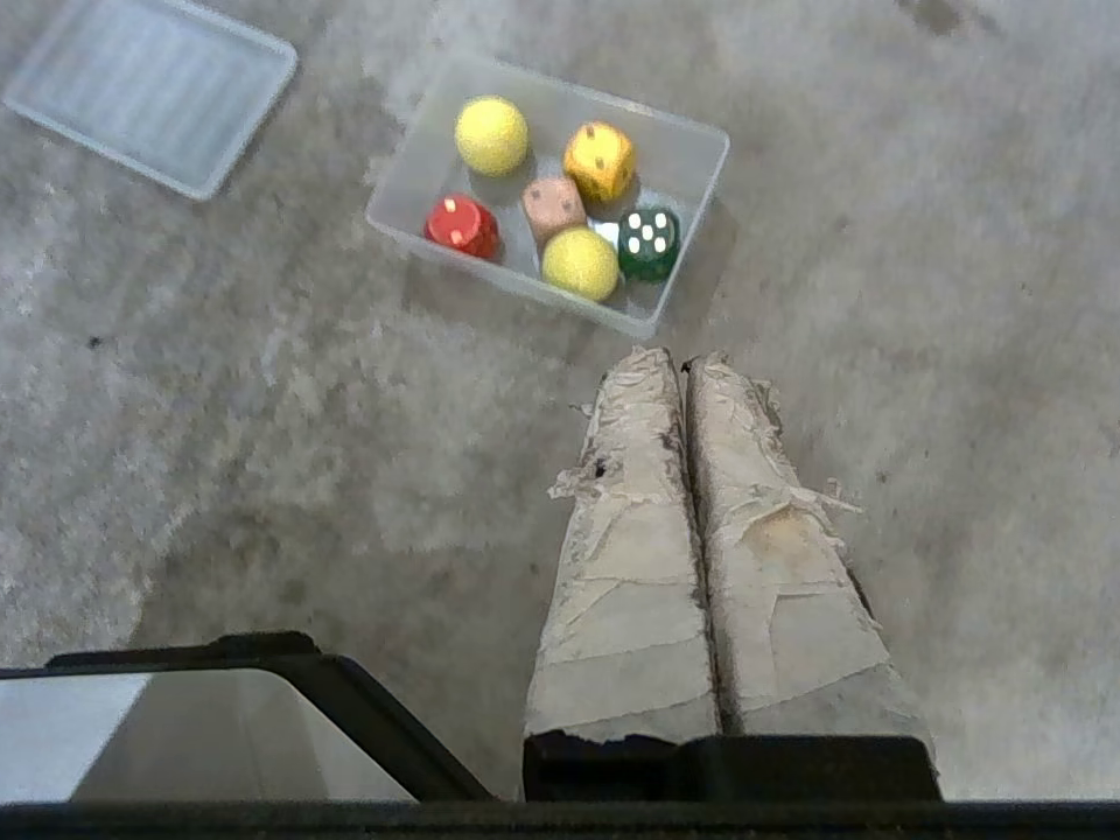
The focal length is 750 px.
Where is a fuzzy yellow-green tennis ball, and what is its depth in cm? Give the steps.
Location: (490, 120)
Edges: (491, 96), (491, 175)
Span in pixels = 175 − 96 = 79 px
Actual span ≈ 6.8 cm
Depth = focal length × actual span / span in pixels = 750 × 6.8 / 79 = 64.6 cm
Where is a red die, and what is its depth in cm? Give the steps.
Location: (459, 223)
Edges: (430, 211), (498, 237)
Span in pixels = √((498 − 430)² + (237 − 211)²) = 73 px
Actual span ≈ 6.2 cm
Depth = focal length × actual span / span in pixels = 750 × 6.2 / 73 = 63.7 cm
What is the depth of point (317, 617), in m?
0.652
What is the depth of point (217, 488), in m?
0.684
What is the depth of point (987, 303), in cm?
64.3
